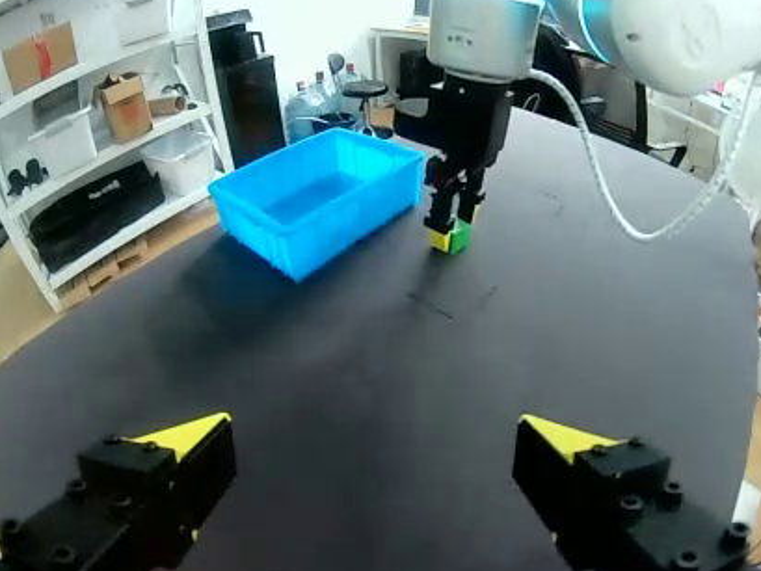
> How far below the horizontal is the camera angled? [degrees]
42 deg
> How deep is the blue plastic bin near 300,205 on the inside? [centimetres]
6.6 cm
